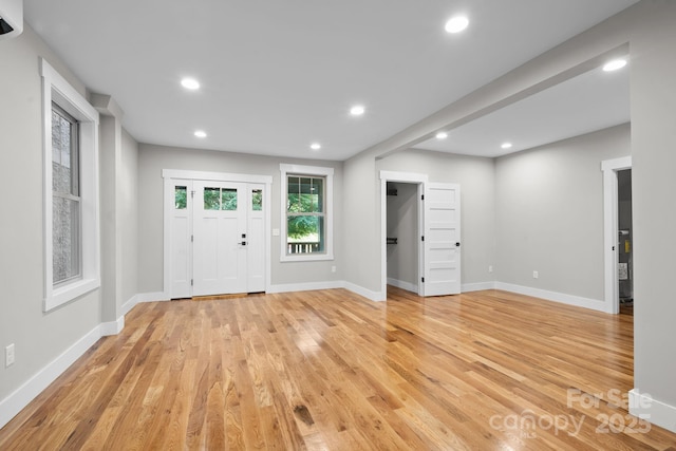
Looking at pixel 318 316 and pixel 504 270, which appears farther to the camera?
pixel 504 270

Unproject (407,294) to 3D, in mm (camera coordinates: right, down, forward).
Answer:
(1299, 1289, 5770)

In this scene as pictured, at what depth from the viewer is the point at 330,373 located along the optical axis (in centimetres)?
254

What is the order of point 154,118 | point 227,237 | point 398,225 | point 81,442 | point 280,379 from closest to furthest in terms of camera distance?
point 81,442 < point 280,379 < point 154,118 < point 227,237 < point 398,225

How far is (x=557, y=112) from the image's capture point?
12.6ft

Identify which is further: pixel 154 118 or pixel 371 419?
pixel 154 118

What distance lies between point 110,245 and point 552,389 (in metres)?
4.46

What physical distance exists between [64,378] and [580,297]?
6.36m

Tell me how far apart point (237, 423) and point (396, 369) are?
133 cm

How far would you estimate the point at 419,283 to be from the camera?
566cm

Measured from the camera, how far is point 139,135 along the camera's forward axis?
4.66 metres

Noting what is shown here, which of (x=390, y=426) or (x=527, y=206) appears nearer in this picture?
(x=390, y=426)

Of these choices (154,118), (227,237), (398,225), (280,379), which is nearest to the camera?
(280,379)

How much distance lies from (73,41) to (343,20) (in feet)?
6.84

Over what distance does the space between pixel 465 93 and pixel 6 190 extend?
3798 millimetres

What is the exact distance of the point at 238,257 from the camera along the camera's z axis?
18.4ft

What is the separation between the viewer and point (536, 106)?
11.9 ft

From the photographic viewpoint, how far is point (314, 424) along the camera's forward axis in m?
1.87

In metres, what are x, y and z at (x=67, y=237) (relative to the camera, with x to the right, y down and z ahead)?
(-2.69, 0.12, 3.05)

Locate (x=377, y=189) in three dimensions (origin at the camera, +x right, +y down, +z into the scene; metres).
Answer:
(0.68, -0.61, 5.25)

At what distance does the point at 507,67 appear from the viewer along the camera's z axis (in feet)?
8.73

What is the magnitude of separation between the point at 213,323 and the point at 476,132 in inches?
179

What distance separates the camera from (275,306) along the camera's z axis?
15.6 feet
